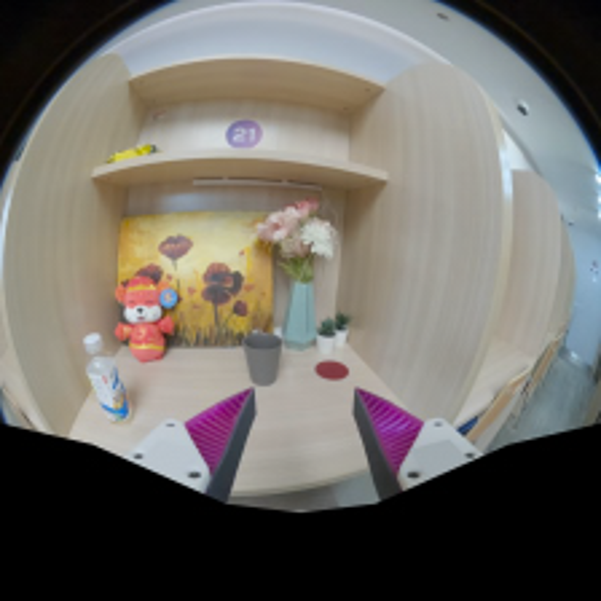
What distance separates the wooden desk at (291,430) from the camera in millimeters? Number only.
388
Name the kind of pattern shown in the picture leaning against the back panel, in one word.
Floral
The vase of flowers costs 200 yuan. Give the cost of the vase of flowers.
The vase of flowers costs 200 yuan.
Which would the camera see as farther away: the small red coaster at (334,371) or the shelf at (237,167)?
small red coaster
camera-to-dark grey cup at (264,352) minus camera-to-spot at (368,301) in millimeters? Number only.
-154
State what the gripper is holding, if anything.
The gripper isn't holding anything.
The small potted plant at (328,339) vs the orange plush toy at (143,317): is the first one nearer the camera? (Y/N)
N
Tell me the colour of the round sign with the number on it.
The round sign is purple.
